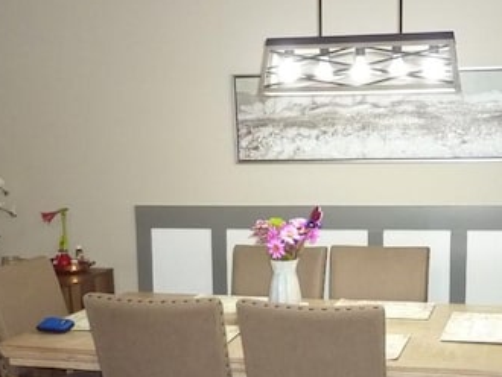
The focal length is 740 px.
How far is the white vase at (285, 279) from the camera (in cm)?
297.1
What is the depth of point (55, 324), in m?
2.992
